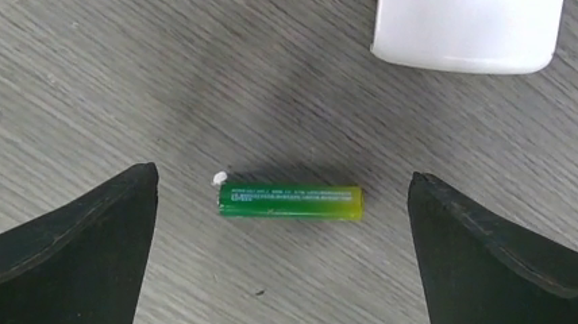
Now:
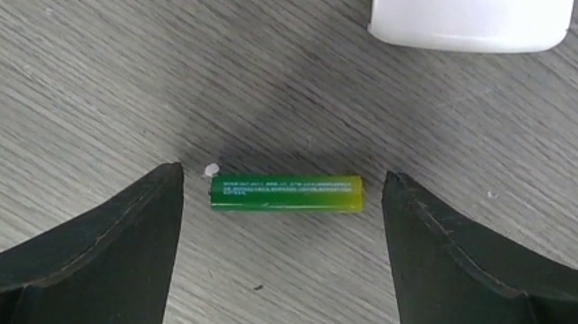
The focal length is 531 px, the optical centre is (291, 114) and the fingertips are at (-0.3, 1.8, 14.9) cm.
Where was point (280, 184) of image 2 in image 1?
[284, 192]
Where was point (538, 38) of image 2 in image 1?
[526, 61]
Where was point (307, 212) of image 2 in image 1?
[308, 220]
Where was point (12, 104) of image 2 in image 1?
[34, 110]
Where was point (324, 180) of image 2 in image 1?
[326, 189]
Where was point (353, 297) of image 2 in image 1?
[350, 304]
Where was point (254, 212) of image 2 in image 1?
[258, 219]
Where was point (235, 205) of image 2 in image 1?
[241, 212]
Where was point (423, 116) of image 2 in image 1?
[419, 132]
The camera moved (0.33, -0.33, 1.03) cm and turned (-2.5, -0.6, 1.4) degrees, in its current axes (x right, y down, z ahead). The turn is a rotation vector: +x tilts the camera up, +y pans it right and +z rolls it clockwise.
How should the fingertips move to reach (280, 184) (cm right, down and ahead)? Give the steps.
Match in image 1: (284, 192)
Lens distortion: small
Corrected for the turn = (284, 192) rotated by (2.5, 0.6, -1.4) degrees = (291, 169)
Shift in y = 169 - 184 = -15 px
Pixels from centre = 169 - 114 = 55 px
Depth = (focal length · move down - pixels from centre · move ahead) / shift = (531 · (-0.33) - 55 · 1.03) / (-15) = (-175.23 - 56.65) / (-15) = -231.88 / (-15) = 15.5 cm
Right of the camera = (x - centre x) · depth / focal length = (280 - 291) · 15.5 / 531 = -0.3 cm
Down from the camera = (y - centre y) · depth / focal length = (184 - 114) · 15.5 / 531 = 2.0 cm
Offset = (right, down, depth) - fingertips = (-0.3, 2.0, 15.5) - (-0.3, 1.8, 14.9) = (0.0, 0.2, 0.6) cm
Would closing now pinch that exact spot? yes
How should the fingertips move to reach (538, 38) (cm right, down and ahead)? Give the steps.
Match in image 1: (526, 61)
Lens distortion: small
Corrected for the turn = (526, 61) rotated by (2.5, 0.6, -1.4) degrees = (532, 31)
Shift in y = 31 - 38 = -7 px, too small to triangulate
Depth by eye ≈ 13.1 cm
Right of the camera = (x - centre x) · depth / focal length = (538 - 291) · 13.1 / 531 = 6.1 cm
Down from the camera = (y - centre y) · depth / focal length = (38 - 114) · 13.1 / 531 = -1.9 cm
Offset = (right, down, depth) - fingertips = (6.1, -1.9, 13.1) - (-0.3, 1.8, 14.9) = (6.4, -3.7, -1.8) cm
Would closing now pinch that exact spot? no
